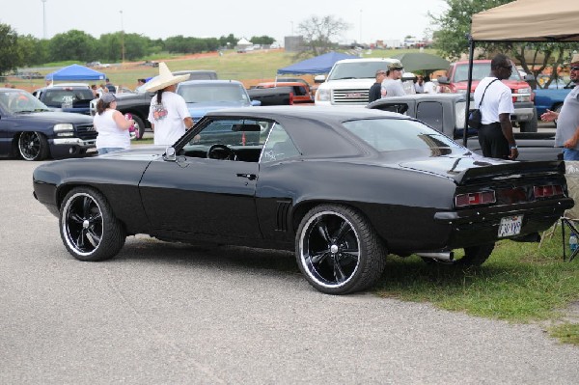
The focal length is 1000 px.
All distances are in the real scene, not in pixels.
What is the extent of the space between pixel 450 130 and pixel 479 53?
3120 centimetres

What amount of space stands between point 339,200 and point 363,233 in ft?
1.05

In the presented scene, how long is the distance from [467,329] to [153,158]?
3569 millimetres

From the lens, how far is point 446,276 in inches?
313

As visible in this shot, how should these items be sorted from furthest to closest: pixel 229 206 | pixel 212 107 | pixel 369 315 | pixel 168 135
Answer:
pixel 212 107, pixel 168 135, pixel 229 206, pixel 369 315

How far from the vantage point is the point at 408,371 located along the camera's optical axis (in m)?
5.30

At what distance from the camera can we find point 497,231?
23.2 feet

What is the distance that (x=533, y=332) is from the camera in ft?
20.0

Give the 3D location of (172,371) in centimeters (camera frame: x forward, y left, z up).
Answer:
(537, 63, -96)

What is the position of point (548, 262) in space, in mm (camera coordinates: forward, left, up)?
(8367, -2159, -587)

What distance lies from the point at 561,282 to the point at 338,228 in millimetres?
1701

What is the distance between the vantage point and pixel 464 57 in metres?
49.1

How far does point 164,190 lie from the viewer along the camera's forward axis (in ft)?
27.5

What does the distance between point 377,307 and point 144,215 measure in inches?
101

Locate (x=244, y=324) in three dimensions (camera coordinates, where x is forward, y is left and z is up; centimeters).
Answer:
(645, 29, -85)

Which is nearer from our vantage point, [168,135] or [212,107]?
[168,135]

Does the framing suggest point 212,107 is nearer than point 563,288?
No

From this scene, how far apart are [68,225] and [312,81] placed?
5730cm

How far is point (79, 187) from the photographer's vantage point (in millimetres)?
9008

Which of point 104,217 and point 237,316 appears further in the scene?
point 104,217

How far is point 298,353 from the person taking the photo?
5.71 metres

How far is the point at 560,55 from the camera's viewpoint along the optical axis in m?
37.4

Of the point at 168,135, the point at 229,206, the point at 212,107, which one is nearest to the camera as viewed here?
the point at 229,206
